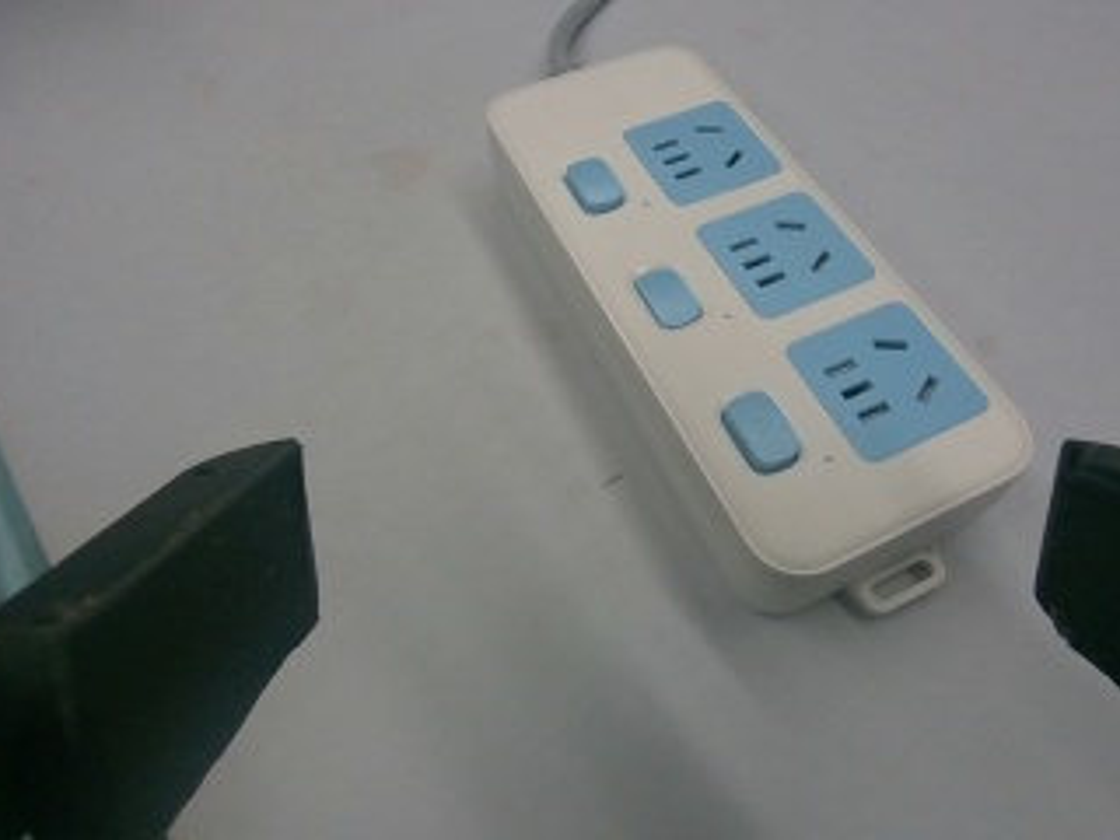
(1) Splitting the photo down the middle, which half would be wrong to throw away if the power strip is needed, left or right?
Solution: Right.
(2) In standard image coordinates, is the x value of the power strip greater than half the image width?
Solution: Yes.
